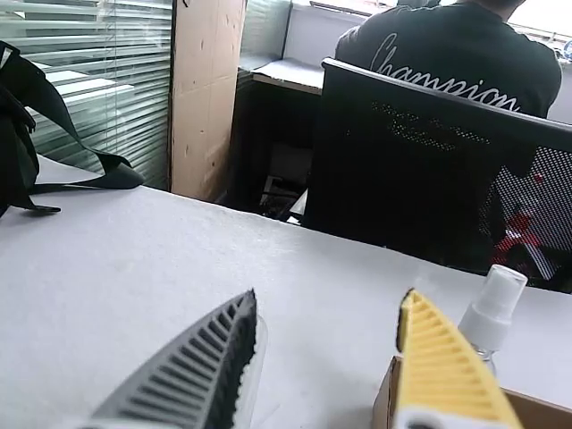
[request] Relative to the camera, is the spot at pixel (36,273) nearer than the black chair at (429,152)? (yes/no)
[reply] yes
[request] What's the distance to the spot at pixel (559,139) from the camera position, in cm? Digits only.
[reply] 46.6
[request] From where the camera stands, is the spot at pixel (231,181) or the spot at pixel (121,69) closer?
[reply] spot at pixel (121,69)
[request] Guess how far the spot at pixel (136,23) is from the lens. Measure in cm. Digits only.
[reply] 80.3
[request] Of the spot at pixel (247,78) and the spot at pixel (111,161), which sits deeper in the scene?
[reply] spot at pixel (247,78)
